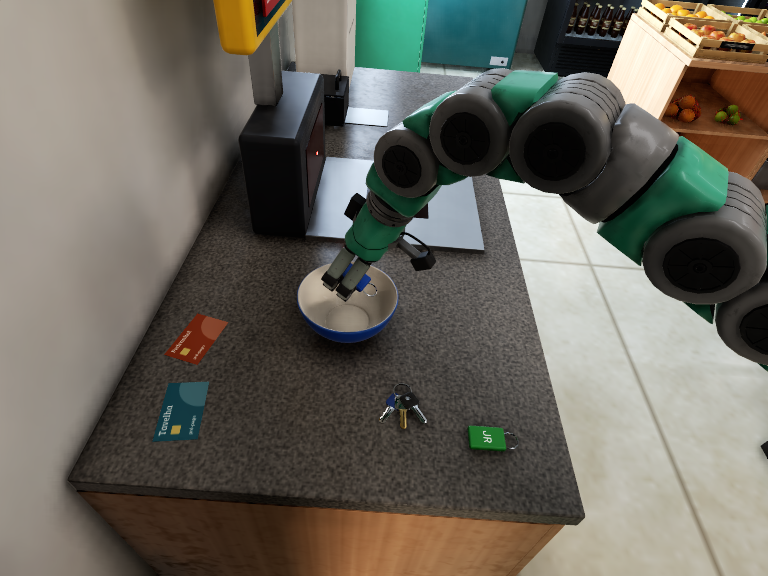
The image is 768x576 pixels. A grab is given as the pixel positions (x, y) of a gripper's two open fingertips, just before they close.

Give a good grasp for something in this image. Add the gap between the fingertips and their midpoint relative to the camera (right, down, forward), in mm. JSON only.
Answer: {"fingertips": [[485, 422], [488, 459]], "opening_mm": 52, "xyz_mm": [134, 199, 603]}

